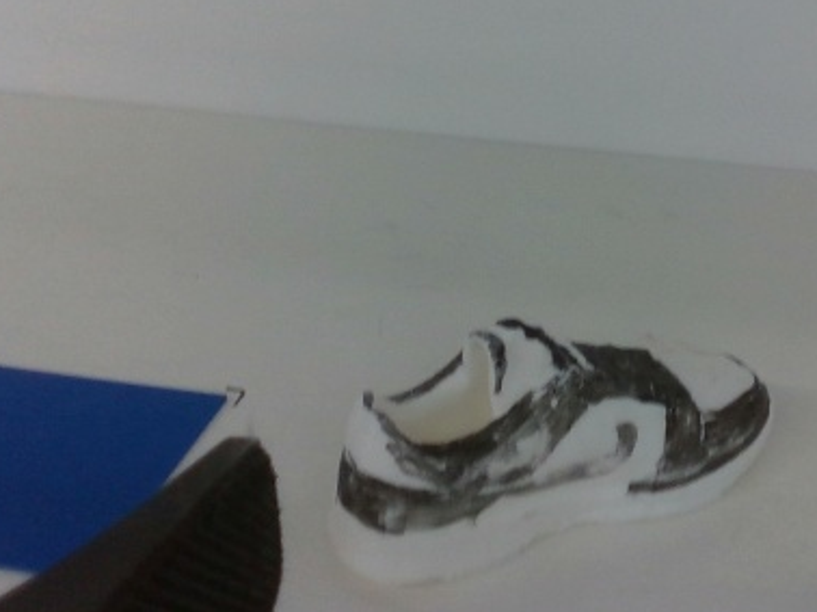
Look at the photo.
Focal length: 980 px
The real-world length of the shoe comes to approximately 16.5 cm.
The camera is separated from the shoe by 33.3 cm.
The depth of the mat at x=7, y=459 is 36.5 cm.
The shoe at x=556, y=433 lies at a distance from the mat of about 20.6 cm.
